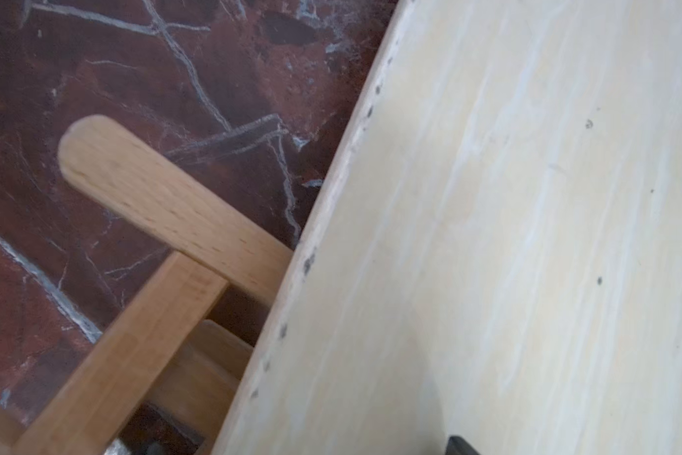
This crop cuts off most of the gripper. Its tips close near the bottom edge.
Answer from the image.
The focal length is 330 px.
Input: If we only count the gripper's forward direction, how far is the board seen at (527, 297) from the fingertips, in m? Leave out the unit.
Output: 0.032
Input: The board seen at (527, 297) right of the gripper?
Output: yep
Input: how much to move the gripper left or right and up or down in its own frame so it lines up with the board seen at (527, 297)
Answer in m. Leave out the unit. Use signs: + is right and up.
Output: (0.075, 0.029)
